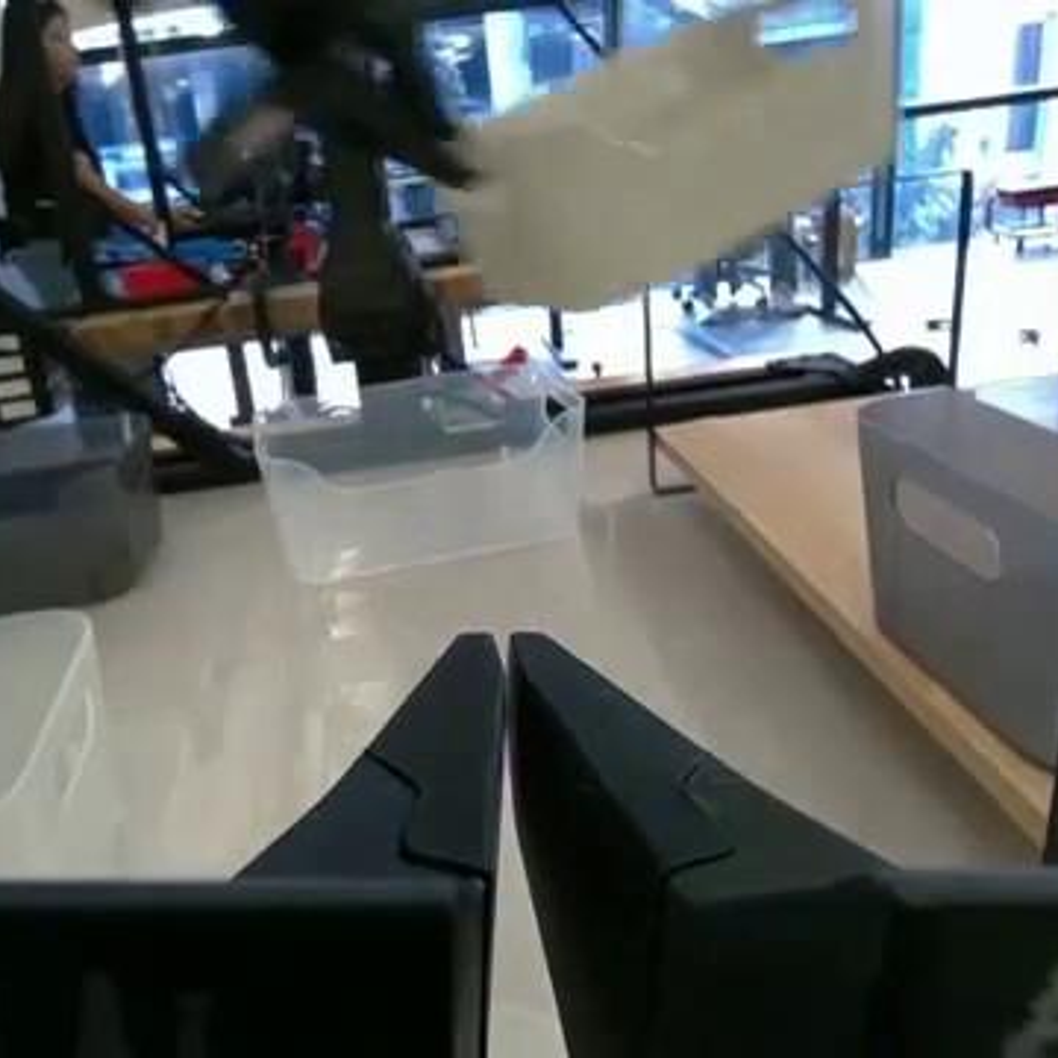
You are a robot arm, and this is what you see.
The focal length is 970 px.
> The length of the translucent white basket at pixel x=380, y=512 is what?
1: 95.6 cm 2: 32.5 cm 3: 55.7 cm 4: 18.9 cm
4
